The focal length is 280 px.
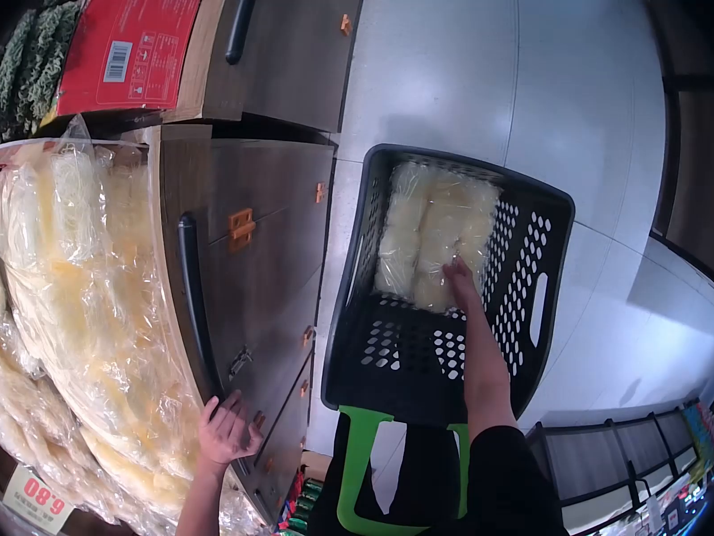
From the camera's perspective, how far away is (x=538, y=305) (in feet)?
1.425

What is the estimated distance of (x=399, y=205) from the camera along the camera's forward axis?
2.215 ft

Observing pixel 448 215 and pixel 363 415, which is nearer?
pixel 363 415

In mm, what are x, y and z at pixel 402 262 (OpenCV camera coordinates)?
(117, -14, 706)

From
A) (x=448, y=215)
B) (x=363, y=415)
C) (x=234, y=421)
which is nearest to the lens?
(x=234, y=421)

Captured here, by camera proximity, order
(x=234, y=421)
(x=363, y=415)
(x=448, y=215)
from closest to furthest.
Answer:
(x=234, y=421)
(x=363, y=415)
(x=448, y=215)

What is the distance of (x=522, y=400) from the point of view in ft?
1.311

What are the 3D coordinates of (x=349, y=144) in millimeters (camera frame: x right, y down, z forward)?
(-22, -416, 862)

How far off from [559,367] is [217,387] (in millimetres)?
1368

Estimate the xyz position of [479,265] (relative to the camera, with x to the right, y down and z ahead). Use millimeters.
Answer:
(359, -10, 751)

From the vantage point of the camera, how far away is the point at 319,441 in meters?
1.577

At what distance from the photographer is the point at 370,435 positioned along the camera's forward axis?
39.7 centimetres

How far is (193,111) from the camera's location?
213 millimetres

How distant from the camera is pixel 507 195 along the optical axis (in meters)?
0.645

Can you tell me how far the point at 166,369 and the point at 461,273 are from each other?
1.987 ft

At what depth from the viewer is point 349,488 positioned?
1.048ft

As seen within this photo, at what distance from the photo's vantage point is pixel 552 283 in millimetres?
401

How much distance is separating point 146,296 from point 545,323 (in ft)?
1.958

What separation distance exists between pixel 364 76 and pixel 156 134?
2.663 feet

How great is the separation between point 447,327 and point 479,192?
1.188 ft

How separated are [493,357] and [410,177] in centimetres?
46.1

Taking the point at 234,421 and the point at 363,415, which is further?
the point at 363,415
